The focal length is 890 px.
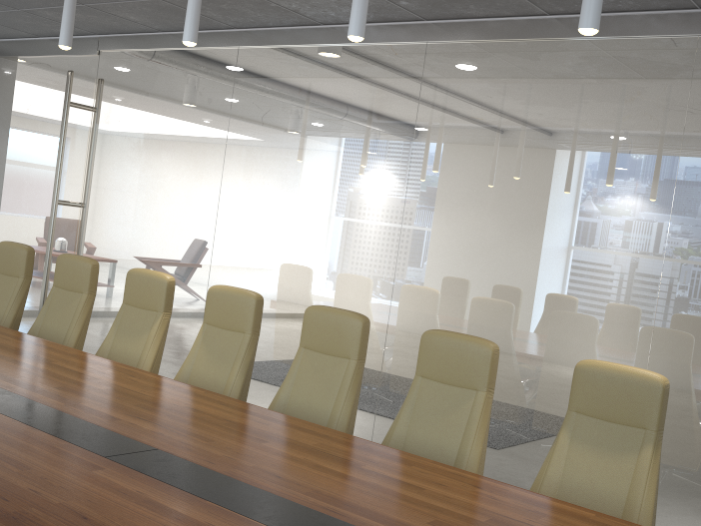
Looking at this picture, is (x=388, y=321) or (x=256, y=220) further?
(x=256, y=220)

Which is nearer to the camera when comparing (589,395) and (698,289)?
(589,395)

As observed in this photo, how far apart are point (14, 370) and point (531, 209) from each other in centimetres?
355

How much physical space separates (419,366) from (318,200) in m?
3.00

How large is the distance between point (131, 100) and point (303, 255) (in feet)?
9.08

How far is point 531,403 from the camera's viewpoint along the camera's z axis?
6119 millimetres

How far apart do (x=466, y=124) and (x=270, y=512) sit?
4.23m

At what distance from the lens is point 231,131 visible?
7966 mm

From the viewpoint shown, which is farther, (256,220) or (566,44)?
(256,220)

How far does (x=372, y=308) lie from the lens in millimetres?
6945

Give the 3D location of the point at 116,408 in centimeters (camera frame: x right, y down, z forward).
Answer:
(-107, 67, 403)

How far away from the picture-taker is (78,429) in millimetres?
3576

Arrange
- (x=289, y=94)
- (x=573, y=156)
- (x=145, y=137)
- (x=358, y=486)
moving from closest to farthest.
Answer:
1. (x=358, y=486)
2. (x=573, y=156)
3. (x=289, y=94)
4. (x=145, y=137)

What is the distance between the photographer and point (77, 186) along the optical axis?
926 centimetres

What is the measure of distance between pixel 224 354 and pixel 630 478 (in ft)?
8.19

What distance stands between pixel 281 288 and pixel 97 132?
302 cm

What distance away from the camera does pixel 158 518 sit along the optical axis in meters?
2.69

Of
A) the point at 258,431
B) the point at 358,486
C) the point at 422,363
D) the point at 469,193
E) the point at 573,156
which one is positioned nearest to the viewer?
the point at 358,486

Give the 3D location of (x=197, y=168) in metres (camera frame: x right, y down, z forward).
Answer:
(-1.42, -0.88, 8.20)

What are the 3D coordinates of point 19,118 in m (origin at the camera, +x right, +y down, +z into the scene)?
(-3.75, -1.64, 9.96)

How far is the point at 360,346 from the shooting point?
15.9ft

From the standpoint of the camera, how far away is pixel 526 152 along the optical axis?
20.5 feet

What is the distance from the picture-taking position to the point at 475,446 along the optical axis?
169 inches
